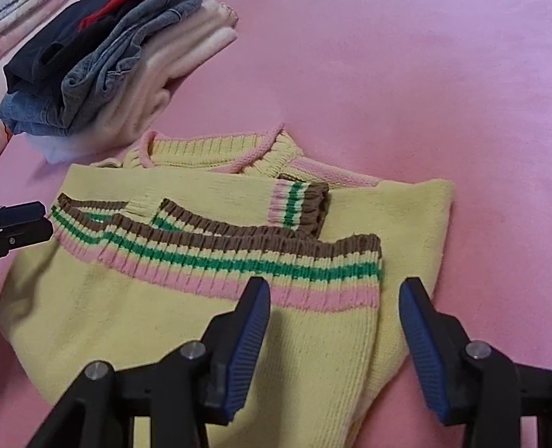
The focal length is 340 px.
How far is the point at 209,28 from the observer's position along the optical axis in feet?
1.276

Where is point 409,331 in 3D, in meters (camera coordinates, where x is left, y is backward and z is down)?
(-0.043, -0.101, 0.036)

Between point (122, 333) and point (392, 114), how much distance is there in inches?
8.57

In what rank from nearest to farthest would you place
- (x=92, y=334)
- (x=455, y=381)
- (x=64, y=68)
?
(x=455, y=381) < (x=92, y=334) < (x=64, y=68)

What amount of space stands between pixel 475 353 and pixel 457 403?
0.60 inches

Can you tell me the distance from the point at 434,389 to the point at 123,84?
0.370 metres

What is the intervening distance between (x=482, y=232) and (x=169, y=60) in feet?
1.227

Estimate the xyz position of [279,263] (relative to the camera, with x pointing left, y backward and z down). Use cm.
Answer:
(-0.1, -16.1, 1.9)

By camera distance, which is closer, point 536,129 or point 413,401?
point 413,401

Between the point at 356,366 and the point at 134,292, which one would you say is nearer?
the point at 356,366

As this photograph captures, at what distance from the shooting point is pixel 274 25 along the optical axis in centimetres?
38.3

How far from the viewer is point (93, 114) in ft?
1.028

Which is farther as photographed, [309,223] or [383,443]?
[309,223]

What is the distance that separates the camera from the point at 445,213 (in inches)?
5.76

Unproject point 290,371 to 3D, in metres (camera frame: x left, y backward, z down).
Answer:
(-0.004, -0.129, 0.061)

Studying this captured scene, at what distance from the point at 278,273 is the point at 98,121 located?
280 mm

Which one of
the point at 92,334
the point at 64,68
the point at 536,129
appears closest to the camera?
the point at 536,129

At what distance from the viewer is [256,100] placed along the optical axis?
0.285m

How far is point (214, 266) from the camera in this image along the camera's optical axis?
0.176m

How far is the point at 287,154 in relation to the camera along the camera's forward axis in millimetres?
218

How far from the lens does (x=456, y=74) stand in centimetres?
20.4

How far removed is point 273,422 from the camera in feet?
0.387

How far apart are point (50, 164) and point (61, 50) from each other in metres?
0.226
